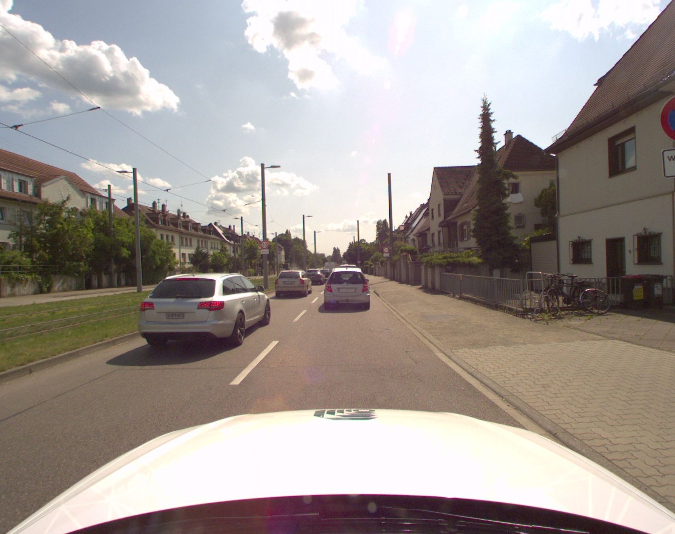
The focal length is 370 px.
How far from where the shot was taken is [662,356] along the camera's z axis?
18.2ft

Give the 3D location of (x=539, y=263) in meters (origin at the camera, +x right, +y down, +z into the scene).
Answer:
(10.03, -0.18, 18.57)

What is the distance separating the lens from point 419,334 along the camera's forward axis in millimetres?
8527

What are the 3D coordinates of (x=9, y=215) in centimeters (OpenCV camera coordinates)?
(-2892, -445, 3326)

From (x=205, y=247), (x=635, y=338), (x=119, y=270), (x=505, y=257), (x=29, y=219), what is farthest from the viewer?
(x=205, y=247)

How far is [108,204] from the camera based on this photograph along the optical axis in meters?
47.7

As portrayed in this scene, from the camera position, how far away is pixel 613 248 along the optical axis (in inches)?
515

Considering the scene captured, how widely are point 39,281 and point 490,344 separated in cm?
3607

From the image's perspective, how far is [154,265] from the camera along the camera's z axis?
156 ft

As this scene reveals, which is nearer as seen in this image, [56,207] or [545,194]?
[545,194]

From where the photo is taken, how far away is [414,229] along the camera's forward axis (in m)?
55.1

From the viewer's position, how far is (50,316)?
517 inches

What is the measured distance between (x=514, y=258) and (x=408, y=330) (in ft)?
42.1

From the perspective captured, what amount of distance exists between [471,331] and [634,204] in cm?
797

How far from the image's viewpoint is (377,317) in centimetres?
1150

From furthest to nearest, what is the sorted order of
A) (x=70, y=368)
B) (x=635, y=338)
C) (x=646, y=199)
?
(x=646, y=199) > (x=635, y=338) > (x=70, y=368)

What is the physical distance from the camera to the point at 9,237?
32.8 meters

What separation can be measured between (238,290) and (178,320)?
2041mm

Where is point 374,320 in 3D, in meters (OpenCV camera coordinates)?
(1.07, 1.54, 10.89)

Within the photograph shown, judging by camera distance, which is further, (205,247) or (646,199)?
(205,247)

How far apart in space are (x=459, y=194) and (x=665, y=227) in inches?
1000

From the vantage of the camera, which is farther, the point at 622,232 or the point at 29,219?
the point at 29,219

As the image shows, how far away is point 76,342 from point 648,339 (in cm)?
1064
